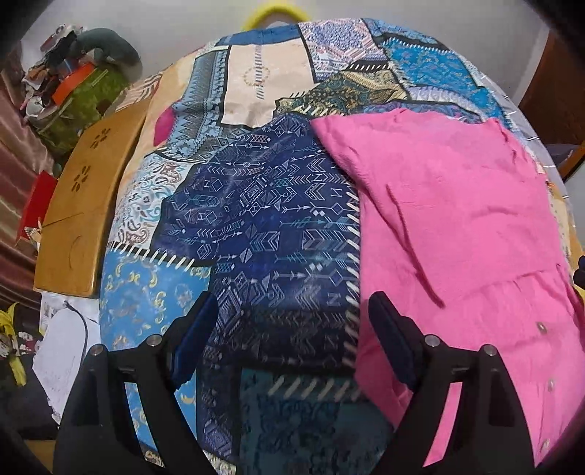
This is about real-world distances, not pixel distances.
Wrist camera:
distance from the point at (378, 402) to the point at (150, 200) - 28cm
the point at (412, 98) depth estimate - 24cm
the point at (208, 142) depth value - 29cm
depth diff the point at (173, 142) - the point at (150, 200) - 6cm
depth separation the point at (378, 402) to the point at (249, 170) - 12cm
distance camera to the point at (207, 103) - 30cm
